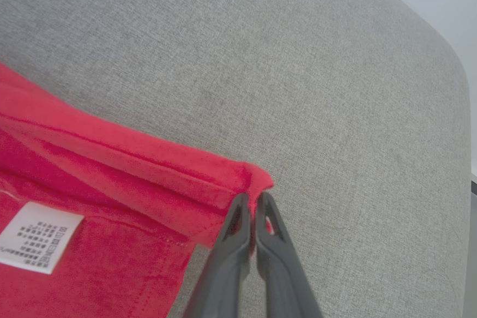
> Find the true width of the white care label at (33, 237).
Somewhere near 2.7 centimeters.
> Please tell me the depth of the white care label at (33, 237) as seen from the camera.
I'd say 11.3 centimeters.
